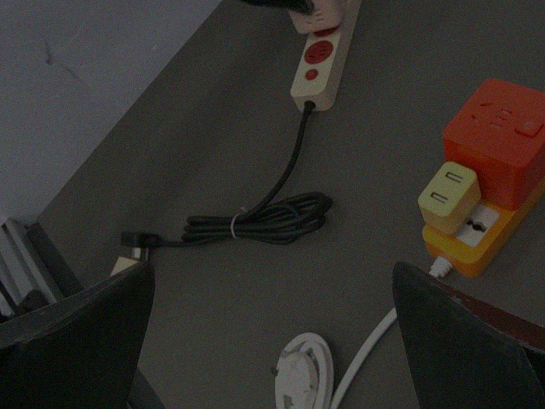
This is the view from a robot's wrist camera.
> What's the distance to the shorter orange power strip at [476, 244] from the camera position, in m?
Around 0.290m.
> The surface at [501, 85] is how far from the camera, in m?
The surface at [501, 85] sits about 0.270m away.
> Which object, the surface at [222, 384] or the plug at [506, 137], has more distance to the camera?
The surface at [222, 384] is farther.
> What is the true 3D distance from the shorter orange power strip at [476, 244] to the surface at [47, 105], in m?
I'd say 0.672m.
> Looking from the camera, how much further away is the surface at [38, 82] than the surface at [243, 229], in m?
It's 0.237m deeper.
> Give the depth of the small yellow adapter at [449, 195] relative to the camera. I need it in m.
I'd estimate 0.271m.
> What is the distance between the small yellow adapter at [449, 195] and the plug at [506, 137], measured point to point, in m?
roughly 0.051m
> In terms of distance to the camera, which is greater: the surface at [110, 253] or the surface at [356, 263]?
Probably the surface at [110, 253].
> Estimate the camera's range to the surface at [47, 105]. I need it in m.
I'd estimate 0.665m.
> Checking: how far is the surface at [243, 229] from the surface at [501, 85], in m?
They're about 0.256m apart.
